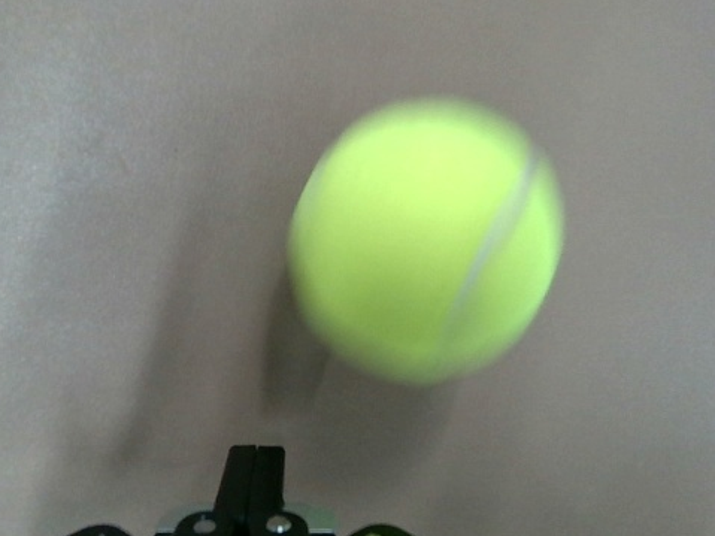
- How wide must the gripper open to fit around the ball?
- About 2.4in across.
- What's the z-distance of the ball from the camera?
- Maybe 4.9in.
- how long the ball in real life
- Somewhere around 3.5in.
